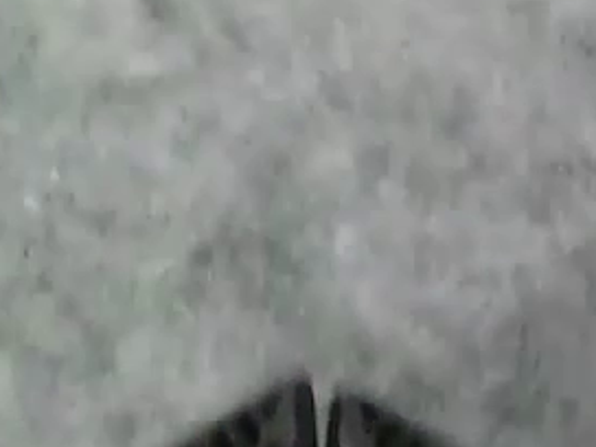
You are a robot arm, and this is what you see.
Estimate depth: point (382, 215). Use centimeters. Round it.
Its depth is about 17 centimeters.
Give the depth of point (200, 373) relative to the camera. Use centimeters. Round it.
16 centimeters or so.
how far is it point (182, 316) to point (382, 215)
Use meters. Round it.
~0.04 meters
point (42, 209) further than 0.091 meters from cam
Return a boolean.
True
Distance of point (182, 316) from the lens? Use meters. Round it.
Approximately 0.16 meters.
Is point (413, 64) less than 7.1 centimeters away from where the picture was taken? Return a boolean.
False
